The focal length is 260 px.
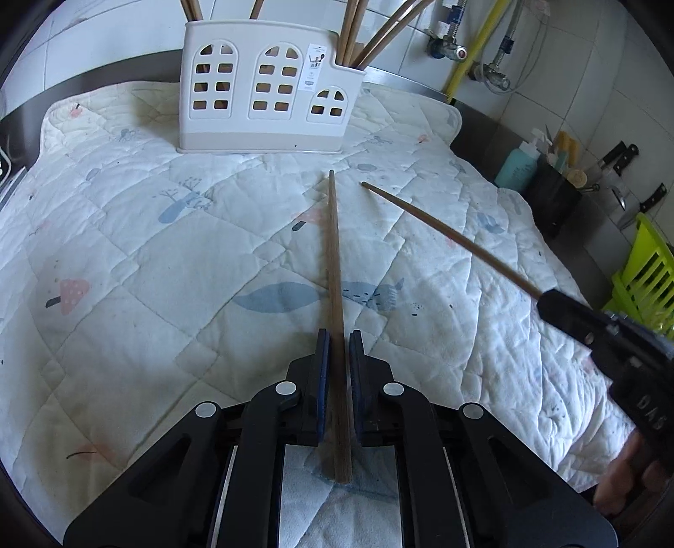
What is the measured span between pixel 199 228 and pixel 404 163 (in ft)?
0.90

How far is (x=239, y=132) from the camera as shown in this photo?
0.726 feet

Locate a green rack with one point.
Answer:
(644, 270)

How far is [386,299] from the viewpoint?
153 mm

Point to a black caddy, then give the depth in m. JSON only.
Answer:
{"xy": [552, 189], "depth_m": 0.347}

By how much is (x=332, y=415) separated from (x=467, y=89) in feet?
2.00

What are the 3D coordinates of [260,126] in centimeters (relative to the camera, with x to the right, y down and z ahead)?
(-8.0, -14.8, 22.5)

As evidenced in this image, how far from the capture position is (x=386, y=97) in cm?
35.9

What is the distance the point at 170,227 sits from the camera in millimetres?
145

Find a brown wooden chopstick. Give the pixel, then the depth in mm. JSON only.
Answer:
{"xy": [332, 253], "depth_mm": 163}

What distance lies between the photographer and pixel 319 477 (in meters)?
0.08

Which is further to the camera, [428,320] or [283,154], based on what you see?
[283,154]

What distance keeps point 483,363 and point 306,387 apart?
0.12 metres

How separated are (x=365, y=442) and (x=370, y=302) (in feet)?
0.30

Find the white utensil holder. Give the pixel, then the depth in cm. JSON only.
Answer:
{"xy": [270, 92], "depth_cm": 20.0}

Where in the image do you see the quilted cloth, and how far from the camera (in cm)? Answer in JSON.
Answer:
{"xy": [127, 253], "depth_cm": 12.2}

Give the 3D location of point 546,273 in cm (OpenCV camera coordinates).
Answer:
(25.1, 0.2, 24.0)

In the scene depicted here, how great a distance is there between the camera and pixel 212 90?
0.587 ft

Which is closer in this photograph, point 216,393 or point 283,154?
point 216,393

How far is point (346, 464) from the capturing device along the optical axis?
0.281 ft

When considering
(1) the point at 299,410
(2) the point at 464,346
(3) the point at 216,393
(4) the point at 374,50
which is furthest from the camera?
(4) the point at 374,50

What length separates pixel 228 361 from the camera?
10.5 centimetres
